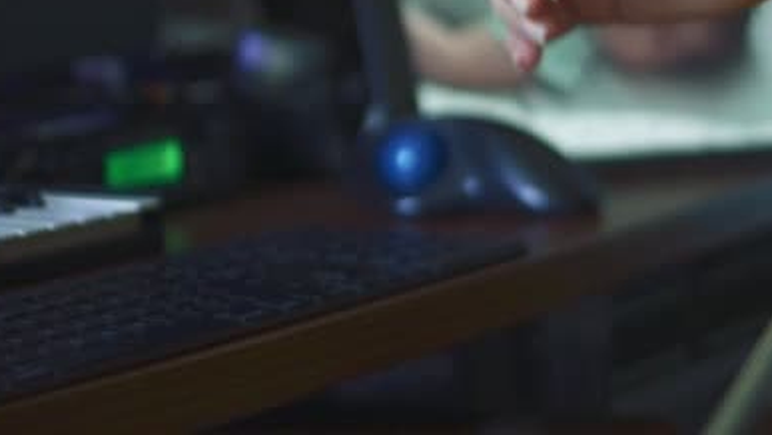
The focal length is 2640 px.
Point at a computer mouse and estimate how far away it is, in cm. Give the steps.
Position in the image: (475, 170)
Edges: (370, 154), (597, 186)
Size in pixels = sqrt((597 - 370)^2 + (186 - 154)^2) = 229 px
Real size ≈ 11.8 cm
Depth = focal length * real size / size in pixels = 2640 * 11.8 / 229 = 136.0 cm
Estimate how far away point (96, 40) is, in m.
1.582
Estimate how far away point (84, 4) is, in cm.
157.2
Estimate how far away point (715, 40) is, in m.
1.616
